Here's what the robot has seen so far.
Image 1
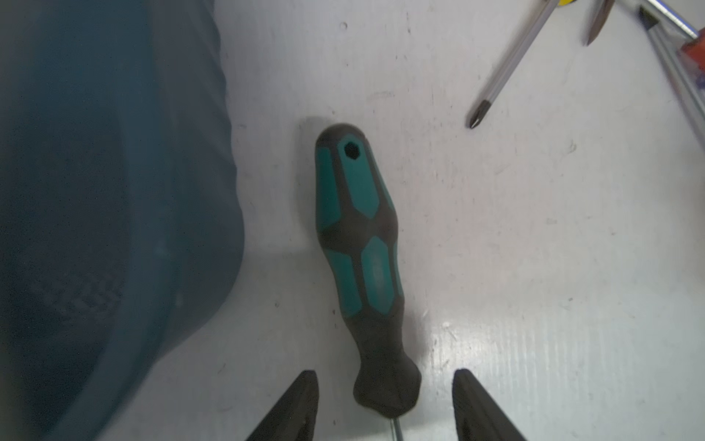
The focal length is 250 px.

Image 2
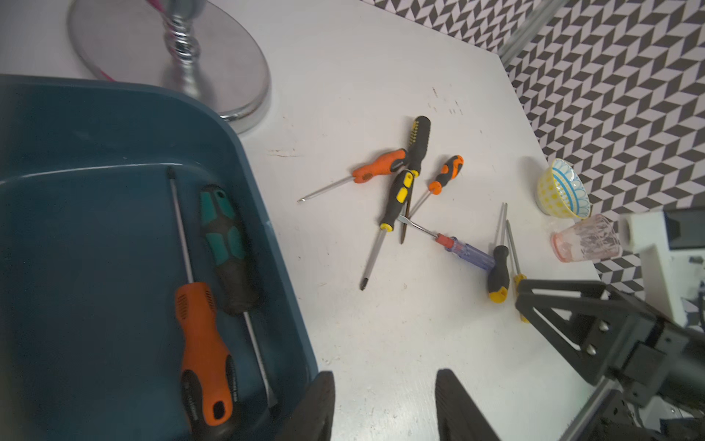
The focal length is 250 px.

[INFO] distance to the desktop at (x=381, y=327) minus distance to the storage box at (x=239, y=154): 8.7 centimeters
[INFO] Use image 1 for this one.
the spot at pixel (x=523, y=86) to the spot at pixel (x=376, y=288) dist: 11.9 centimeters
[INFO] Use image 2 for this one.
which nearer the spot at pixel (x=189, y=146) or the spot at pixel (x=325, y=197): the spot at pixel (x=189, y=146)
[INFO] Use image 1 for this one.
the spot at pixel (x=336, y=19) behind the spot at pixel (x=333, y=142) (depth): 2.6 centimeters
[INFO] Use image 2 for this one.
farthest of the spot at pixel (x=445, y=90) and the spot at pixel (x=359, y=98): the spot at pixel (x=445, y=90)
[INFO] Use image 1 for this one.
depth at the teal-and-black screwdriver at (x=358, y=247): 8.3 centimeters
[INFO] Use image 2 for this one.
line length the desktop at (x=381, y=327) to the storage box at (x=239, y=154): 20.0 centimeters
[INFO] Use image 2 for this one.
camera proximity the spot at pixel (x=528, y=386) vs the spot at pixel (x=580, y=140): the spot at pixel (x=528, y=386)
